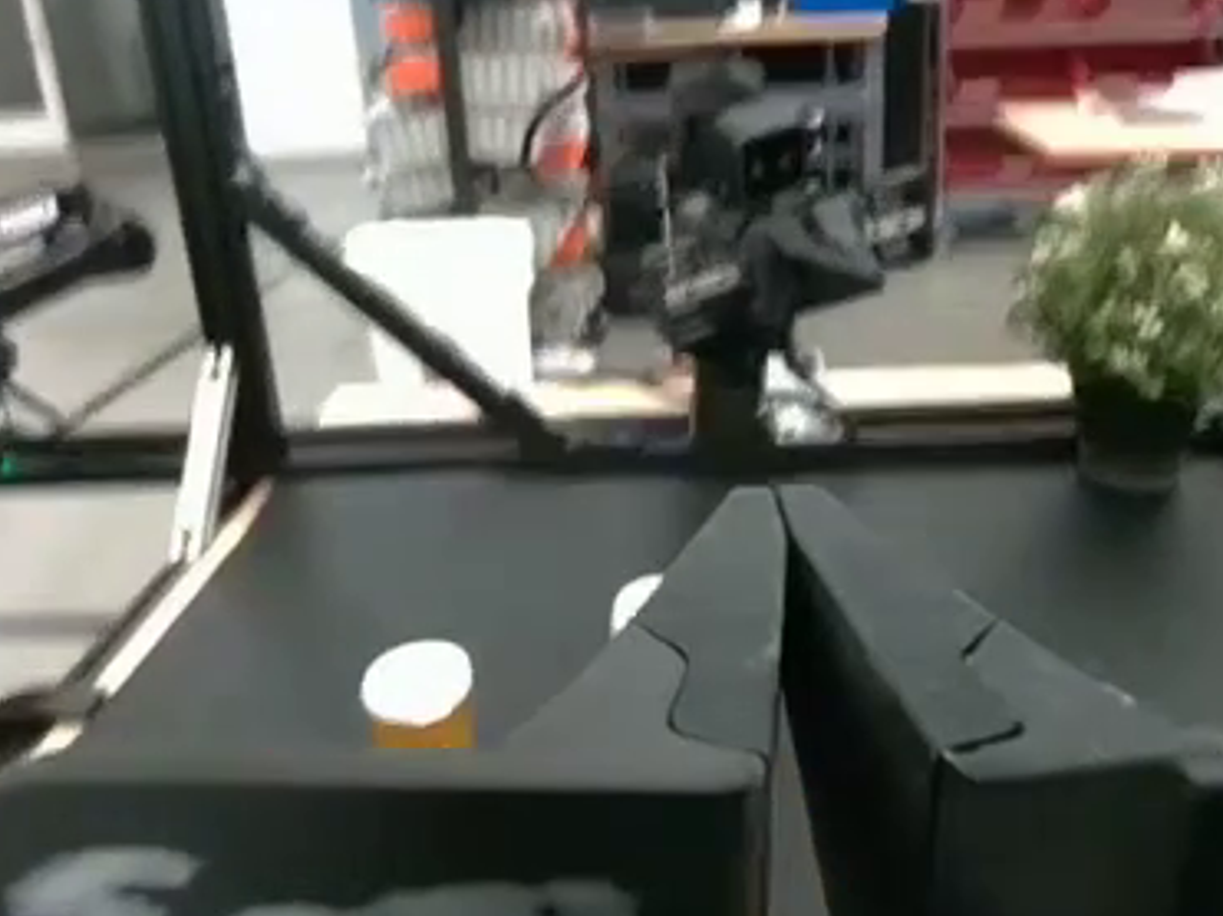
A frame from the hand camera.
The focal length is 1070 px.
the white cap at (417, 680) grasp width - 4.6 cm
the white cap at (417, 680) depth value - 46.0 cm
